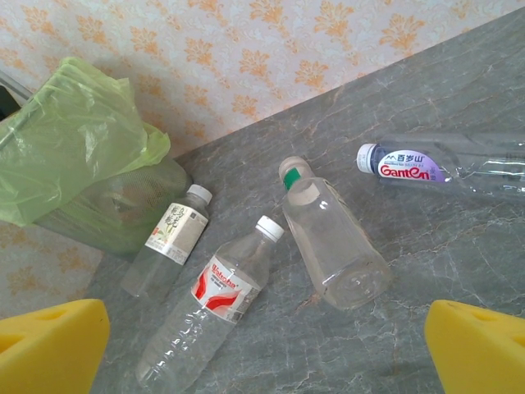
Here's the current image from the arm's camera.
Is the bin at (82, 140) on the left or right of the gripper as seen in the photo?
left
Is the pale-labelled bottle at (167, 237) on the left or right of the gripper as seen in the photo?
left
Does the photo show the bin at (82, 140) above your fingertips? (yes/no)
yes
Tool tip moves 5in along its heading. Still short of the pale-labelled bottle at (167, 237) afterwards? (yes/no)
yes
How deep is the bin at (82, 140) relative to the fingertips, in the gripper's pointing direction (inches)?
14.1in
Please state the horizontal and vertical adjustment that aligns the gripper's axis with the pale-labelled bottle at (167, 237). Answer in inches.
left: 5.8in, then down: 7.7in
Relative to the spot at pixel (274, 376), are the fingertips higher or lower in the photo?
higher
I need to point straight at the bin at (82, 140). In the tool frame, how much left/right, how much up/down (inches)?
left: 10.0in, then down: 2.1in
